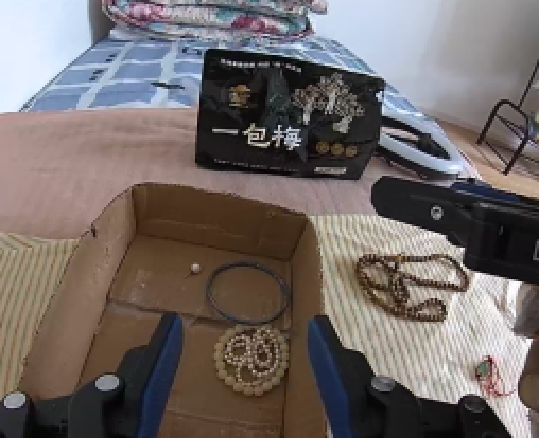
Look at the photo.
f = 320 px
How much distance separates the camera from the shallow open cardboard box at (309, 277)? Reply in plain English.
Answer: 24.5 cm or so.
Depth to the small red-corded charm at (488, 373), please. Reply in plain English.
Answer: I'd estimate 25.3 cm.
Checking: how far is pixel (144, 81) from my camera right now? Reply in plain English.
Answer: Estimated at 60.8 cm.
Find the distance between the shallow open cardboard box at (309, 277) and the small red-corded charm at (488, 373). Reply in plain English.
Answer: About 23.3 cm.
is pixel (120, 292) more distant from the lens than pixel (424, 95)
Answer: No.
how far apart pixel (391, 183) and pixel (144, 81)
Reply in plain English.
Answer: About 63.6 cm apart.
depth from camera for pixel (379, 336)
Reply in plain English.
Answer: It's 27.1 cm away.
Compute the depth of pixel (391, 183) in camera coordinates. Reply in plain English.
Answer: The depth is 13.1 cm.
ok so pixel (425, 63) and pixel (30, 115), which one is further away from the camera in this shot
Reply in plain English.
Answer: My answer is pixel (425, 63).
